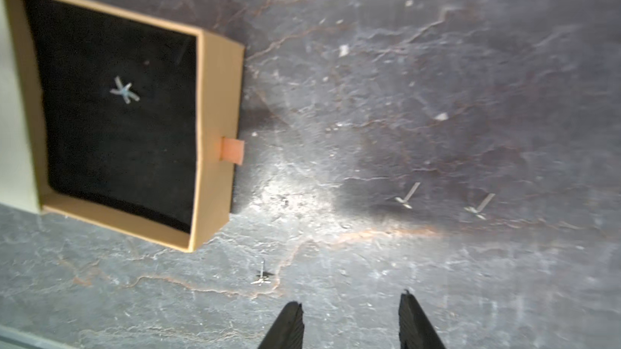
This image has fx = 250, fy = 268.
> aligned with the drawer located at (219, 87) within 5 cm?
no
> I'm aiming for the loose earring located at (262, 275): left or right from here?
left
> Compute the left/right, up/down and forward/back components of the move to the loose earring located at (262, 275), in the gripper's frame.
left 5.3 cm / down 3.2 cm / forward 5.2 cm
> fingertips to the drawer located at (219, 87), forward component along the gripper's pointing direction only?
4.8 cm
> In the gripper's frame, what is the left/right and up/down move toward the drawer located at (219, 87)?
left 5.4 cm / up 7.2 cm
